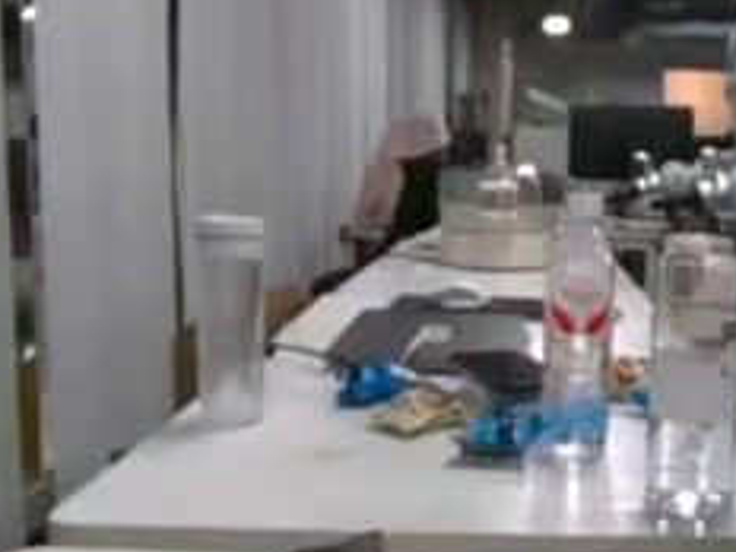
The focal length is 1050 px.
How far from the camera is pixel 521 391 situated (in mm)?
1046

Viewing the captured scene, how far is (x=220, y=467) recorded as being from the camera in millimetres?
886

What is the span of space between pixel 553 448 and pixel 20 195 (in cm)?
47.3

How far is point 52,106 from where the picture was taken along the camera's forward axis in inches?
95.93

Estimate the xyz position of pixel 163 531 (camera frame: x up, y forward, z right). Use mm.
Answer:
(-178, 750, -139)

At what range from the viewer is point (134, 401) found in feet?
9.587

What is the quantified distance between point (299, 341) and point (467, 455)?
1.972 feet

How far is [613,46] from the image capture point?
22.800ft

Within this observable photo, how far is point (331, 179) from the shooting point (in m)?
5.295

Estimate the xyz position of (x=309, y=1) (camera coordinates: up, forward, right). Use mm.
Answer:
(1211, 4759, -241)

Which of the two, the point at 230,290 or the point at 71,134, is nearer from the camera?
the point at 230,290

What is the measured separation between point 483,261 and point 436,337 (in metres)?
0.956

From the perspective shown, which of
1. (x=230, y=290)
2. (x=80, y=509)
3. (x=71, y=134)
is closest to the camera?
(x=80, y=509)

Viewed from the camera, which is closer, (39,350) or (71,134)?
(39,350)

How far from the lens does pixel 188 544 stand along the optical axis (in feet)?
2.453

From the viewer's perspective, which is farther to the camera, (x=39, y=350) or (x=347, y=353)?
(x=347, y=353)

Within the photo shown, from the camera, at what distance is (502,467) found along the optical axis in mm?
863

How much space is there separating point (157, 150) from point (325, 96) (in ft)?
7.265

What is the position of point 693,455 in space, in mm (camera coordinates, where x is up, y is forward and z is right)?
(-131, 736, 238)

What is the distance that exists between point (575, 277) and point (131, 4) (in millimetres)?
2232

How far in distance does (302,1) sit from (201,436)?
3880 millimetres

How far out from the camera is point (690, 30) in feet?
22.299

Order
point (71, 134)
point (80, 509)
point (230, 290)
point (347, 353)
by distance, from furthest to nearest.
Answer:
point (71, 134)
point (347, 353)
point (230, 290)
point (80, 509)
